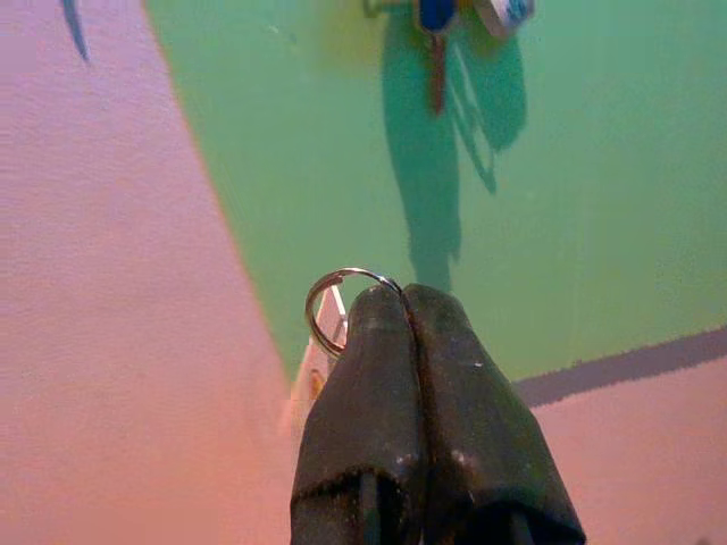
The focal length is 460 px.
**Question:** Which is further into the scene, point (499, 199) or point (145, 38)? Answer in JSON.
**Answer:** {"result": "point (499, 199)"}

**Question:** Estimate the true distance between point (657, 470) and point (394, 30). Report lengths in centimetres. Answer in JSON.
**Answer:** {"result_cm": 42.7}

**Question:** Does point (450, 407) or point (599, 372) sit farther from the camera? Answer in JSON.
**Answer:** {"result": "point (599, 372)"}

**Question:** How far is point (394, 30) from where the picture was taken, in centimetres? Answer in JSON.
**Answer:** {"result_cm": 16.5}

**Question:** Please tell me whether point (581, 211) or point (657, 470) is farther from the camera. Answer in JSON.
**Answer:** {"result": "point (657, 470)"}

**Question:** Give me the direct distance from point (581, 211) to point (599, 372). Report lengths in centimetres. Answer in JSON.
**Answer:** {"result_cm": 13.6}

